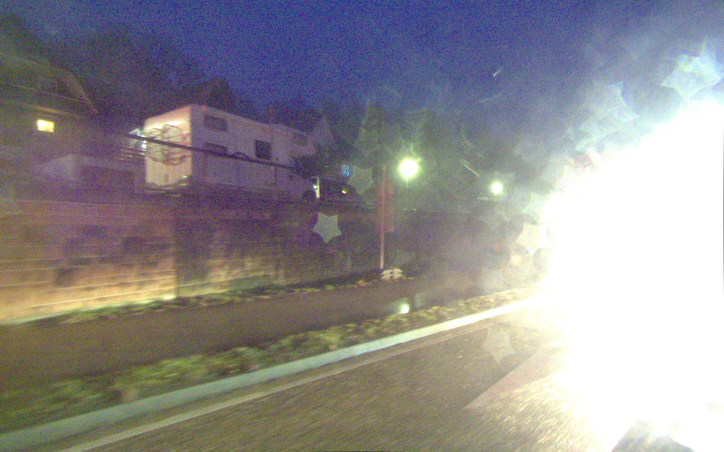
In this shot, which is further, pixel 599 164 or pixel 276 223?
pixel 599 164

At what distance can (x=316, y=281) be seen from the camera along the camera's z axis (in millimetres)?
10278

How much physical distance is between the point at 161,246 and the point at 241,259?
6.04 ft

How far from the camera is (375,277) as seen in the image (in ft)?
31.2

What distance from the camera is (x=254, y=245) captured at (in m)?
8.65

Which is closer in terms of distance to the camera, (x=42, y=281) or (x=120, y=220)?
(x=42, y=281)

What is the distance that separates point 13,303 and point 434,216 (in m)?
16.7

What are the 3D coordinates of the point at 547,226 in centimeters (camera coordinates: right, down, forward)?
(2703, 60, 5317)

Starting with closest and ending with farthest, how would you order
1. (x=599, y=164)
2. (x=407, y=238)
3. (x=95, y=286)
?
(x=95, y=286)
(x=407, y=238)
(x=599, y=164)

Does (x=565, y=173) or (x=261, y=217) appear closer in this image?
(x=261, y=217)

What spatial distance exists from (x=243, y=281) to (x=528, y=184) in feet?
170

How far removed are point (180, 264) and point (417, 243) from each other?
11.6 m

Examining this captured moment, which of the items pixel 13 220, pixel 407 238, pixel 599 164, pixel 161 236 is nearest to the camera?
pixel 13 220

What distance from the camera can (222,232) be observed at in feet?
26.1

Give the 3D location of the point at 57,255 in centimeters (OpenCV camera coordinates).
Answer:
(-434, 47, 542)

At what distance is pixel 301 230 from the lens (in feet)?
33.4

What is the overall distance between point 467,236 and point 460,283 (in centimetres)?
1560

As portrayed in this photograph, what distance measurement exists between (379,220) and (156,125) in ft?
22.8

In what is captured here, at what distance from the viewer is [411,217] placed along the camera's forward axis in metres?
16.8

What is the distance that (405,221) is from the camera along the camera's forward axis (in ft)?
53.0

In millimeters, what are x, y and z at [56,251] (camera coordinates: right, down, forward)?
(-4343, 408, 5414)

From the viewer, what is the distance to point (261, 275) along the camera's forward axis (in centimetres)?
877

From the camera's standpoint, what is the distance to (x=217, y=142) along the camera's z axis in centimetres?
1058
